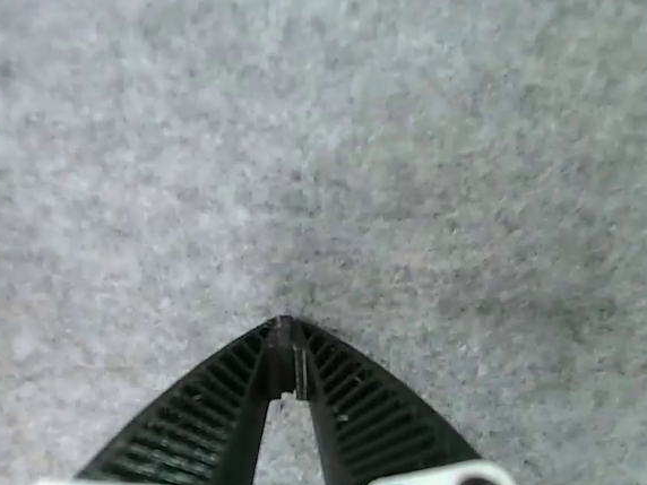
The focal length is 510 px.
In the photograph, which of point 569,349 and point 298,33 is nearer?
point 298,33

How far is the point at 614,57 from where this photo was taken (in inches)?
4.21

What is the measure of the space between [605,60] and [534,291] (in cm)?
5.2

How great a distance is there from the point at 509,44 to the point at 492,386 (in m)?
0.081

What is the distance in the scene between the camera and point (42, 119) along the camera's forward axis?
0.109m

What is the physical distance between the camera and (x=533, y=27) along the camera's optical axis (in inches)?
4.14

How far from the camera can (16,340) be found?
125mm

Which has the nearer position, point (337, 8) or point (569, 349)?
point (337, 8)

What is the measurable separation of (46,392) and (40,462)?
0.074 ft

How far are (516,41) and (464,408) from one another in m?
0.088

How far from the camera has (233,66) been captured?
0.106 m

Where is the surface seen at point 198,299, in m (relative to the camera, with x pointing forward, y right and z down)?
(0.122, -0.030, 0.013)

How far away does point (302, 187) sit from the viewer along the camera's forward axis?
0.114 meters

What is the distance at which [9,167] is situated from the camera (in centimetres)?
11.2

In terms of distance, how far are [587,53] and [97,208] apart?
4.30 inches

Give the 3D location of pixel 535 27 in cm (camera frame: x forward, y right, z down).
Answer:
(10.5, 4.3, -4.3)

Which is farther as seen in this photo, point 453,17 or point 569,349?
point 569,349

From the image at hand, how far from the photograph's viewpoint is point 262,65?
0.106 meters

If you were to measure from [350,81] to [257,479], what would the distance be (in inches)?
4.12

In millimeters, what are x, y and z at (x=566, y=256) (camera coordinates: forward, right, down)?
(120, 56, 3)

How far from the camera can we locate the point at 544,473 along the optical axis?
14.0 cm
